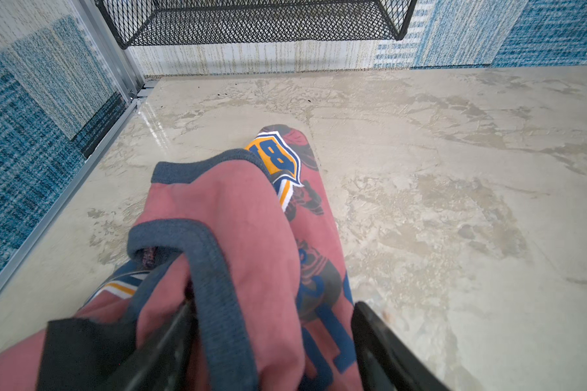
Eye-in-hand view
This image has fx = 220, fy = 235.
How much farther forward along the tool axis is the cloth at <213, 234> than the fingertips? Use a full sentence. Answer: To be level with the cloth at <213, 234>, the gripper must still advance 2.2 centimetres.
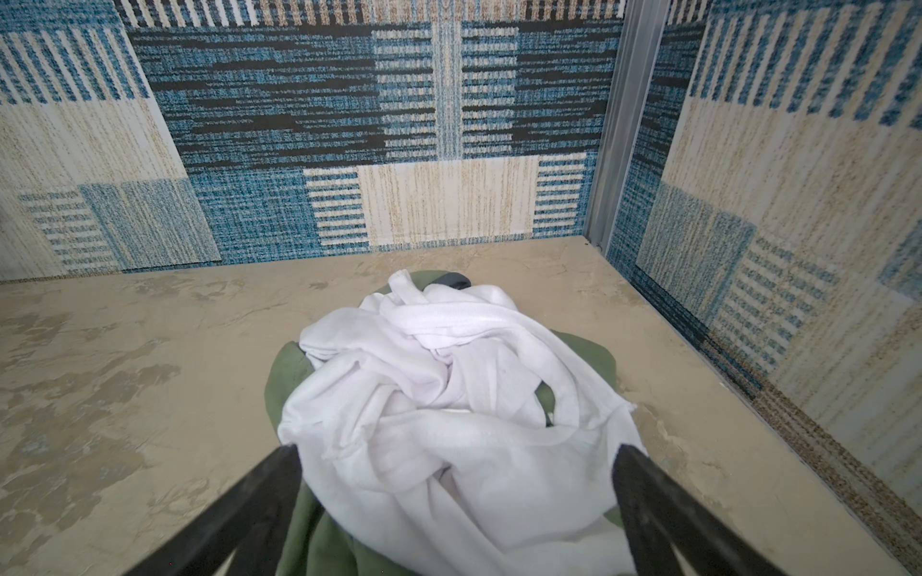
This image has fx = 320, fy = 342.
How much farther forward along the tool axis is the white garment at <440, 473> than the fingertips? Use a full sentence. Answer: To be level with the white garment at <440, 473>, the gripper must still advance 3.2 centimetres.
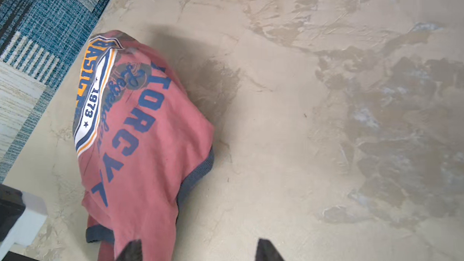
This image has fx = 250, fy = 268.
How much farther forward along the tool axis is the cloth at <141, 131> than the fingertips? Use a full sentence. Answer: To be level with the cloth at <141, 131>, the gripper must still advance 15.5 centimetres.
